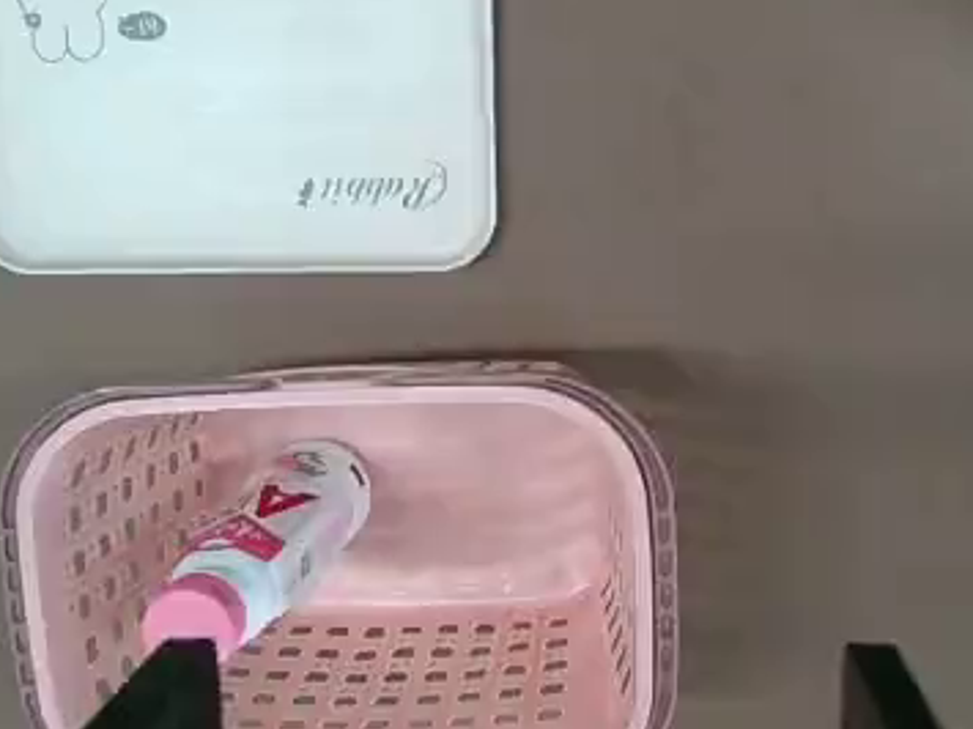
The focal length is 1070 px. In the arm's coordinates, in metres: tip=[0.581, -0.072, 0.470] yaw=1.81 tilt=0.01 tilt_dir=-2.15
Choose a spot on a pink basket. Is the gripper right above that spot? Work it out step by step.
Pink basket: at (631, 546)
Where the gripper would land: (600, 306)
Offset right in the image ≈ 0.017 m
Offset up in the image ≈ -0.092 m
Image right, in the arm's axes = (cos(yaw), sin(yaw)) = (cos(1.81), sin(1.81)) = (-0.237, 0.972)
Image up, in the arm's axes = (-sin(yaw), cos(yaw)) = (-0.972, -0.237)
Move = offset right × image right + offset up × image up = 0.017 × (-0.237, 0.972) + (-0.092) × (-0.972, -0.237) = (0.085, 0.038) m
Target = tip + move = (0.581, -0.072) + (0.085, 0.038) = (0.666, -0.034) m
Length of the move = √(0.085² + 0.038²) = 0.093 m
Lined up (within 0.02 m)? 0.093 ≥ 0.02, so no
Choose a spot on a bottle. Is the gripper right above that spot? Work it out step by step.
Bottle: at (253, 552)
Where the gripper would land: (600, 306)
Offset right in the image ≈ -0.155 m
Offset up in the image ≈ -0.095 m
Image right, in the arm's axes = (cos(yaw), sin(yaw)) = (cos(1.81), sin(1.81)) = (-0.237, 0.972)
Image up, in the arm's axes = (-sin(yaw), cos(yaw)) = (-0.972, -0.237)
Move = offset right × image right + offset up × image up = -0.155 × (-0.237, 0.972) + (-0.095) × (-0.972, -0.237) = (0.129, -0.128) m
Target = tip + move = (0.581, -0.072) + (0.129, -0.128) = (0.710, -0.200) m
Length of the move = √(0.129² + (-0.128)²) = 0.182 m
Lined up (within 0.02 m)? 0.182 ≥ 0.02, so no
